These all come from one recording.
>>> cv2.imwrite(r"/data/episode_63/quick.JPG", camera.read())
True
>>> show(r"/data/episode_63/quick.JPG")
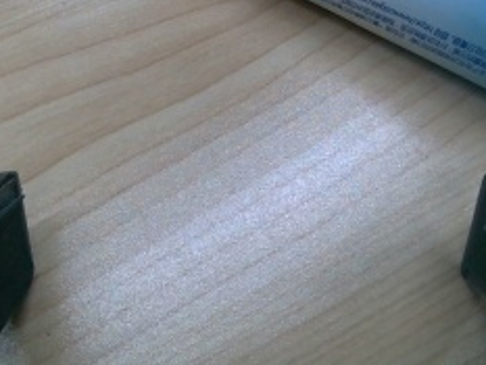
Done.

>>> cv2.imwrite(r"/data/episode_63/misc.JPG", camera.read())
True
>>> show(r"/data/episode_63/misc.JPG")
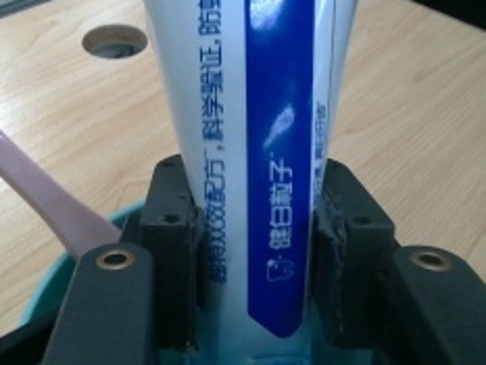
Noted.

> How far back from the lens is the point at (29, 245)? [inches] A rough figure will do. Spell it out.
eight inches
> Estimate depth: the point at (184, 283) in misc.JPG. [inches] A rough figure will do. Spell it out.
three inches
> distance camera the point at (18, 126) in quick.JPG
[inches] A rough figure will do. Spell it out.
four inches
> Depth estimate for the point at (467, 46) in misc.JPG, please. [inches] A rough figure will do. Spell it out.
fifteen inches
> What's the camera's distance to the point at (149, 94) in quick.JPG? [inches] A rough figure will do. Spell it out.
five inches
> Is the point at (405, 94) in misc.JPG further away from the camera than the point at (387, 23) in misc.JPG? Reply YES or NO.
NO
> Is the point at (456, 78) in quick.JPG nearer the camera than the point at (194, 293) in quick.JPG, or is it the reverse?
the point at (194, 293) in quick.JPG
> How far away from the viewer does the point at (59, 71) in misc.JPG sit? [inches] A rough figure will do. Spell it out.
twelve inches
